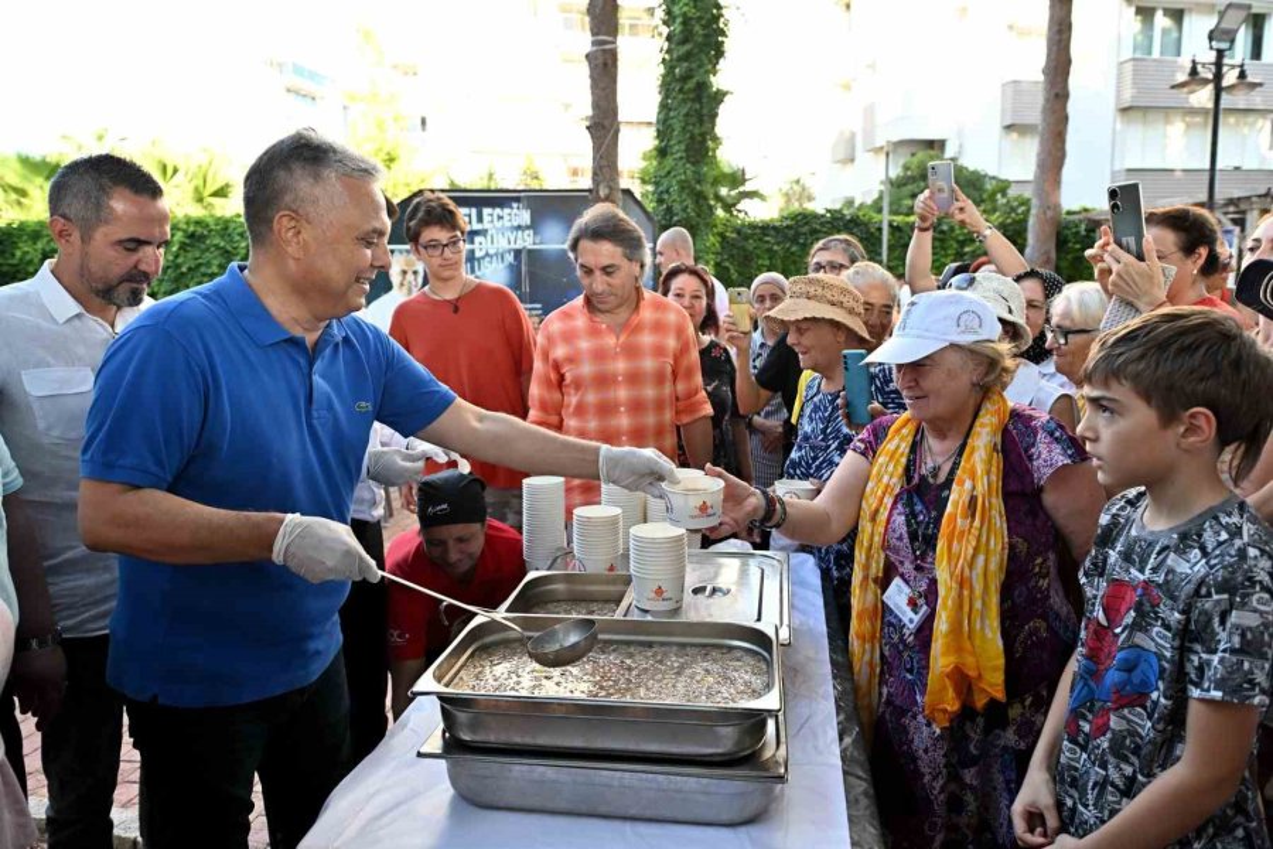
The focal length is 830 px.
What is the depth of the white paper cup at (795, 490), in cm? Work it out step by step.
Edges: (773, 486), (818, 491)
Real span: about 13.9 cm
Apparent span = sqrt((818 - 773)^2 + (491 - 486)^2) = 45 px
Distance from the camera = focal length * real span / apparent span = 830 * 13.9 / 45 = 256.4 cm
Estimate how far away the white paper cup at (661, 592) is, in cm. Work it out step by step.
Edges: (632, 591), (684, 591)
Real span: about 12.4 cm
Apparent span = 684 - 632 = 52 px
Distance from the camera = focal length * real span / apparent span = 830 * 12.4 / 52 = 197.9 cm
